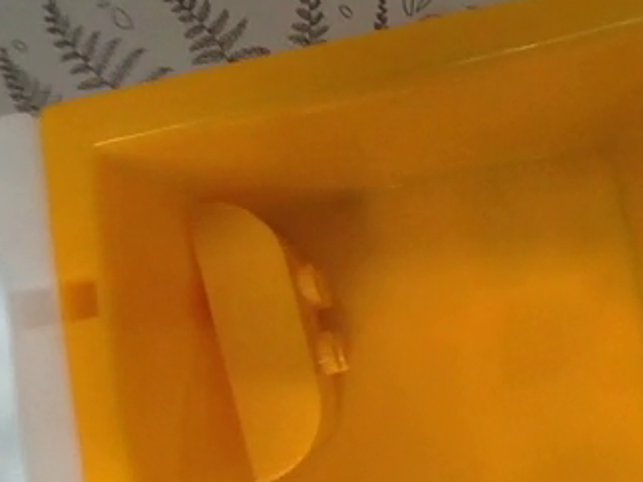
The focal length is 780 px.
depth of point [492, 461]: 188 mm
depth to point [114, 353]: 130 mm
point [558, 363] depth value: 189 mm
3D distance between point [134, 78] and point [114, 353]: 111 mm
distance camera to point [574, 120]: 167 mm
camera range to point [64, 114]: 136 mm
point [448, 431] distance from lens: 191 mm
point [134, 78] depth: 219 mm
